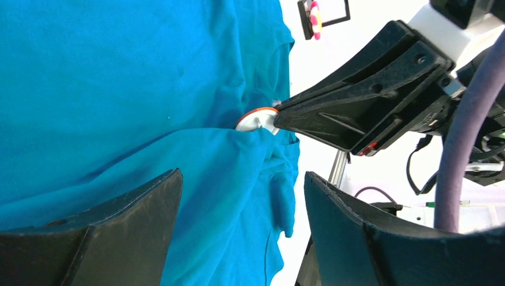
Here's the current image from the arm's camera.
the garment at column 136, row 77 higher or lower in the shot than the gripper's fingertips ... higher
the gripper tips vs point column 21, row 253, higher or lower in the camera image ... higher
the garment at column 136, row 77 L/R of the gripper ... left
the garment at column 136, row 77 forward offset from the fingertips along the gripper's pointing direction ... 2.3 in
